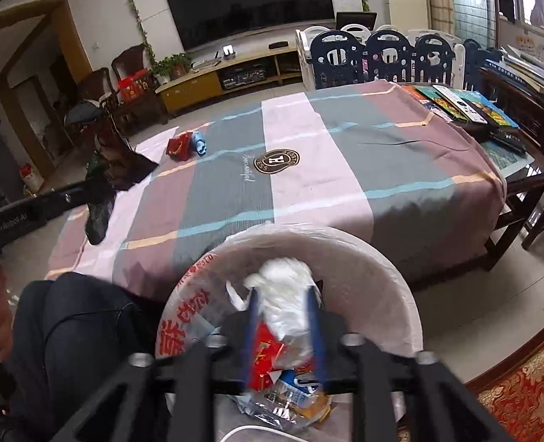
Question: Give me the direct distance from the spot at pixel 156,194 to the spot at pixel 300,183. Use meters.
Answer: Approx. 0.296 m

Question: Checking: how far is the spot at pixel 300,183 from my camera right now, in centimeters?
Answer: Approx. 37.9 cm

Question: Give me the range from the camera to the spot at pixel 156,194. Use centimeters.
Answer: Approx. 46.6 cm

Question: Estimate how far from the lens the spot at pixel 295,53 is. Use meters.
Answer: Approx. 2.021 m

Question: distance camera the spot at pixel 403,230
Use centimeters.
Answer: Approx. 31.5 cm

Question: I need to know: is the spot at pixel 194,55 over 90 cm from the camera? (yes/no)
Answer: Yes

